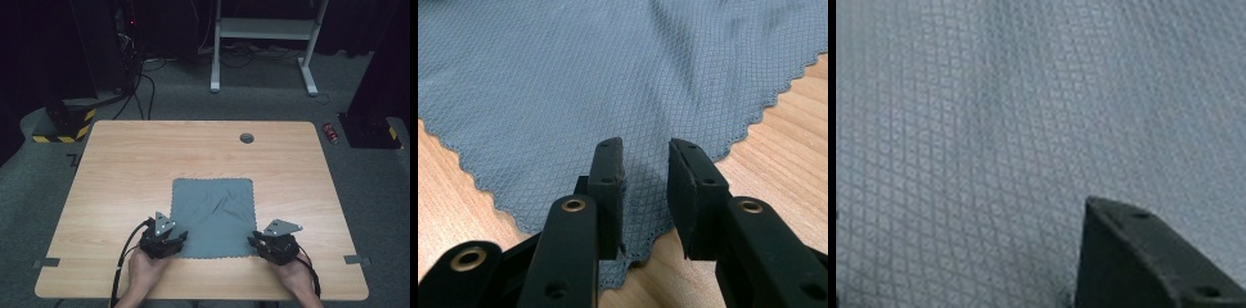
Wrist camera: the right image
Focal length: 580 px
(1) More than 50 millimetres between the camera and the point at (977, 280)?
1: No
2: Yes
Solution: 2
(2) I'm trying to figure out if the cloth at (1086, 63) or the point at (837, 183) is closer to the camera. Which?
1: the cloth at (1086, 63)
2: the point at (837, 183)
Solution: 2
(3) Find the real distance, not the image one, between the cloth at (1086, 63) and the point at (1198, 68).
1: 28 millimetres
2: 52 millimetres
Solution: 1
